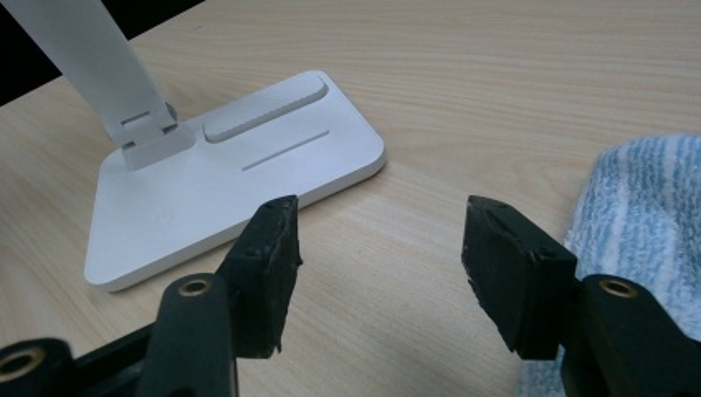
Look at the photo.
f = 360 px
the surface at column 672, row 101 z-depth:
0.193m
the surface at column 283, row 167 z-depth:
0.211m
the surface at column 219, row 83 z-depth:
0.345m
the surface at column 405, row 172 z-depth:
0.200m
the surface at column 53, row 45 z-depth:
0.192m
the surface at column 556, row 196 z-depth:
0.166m
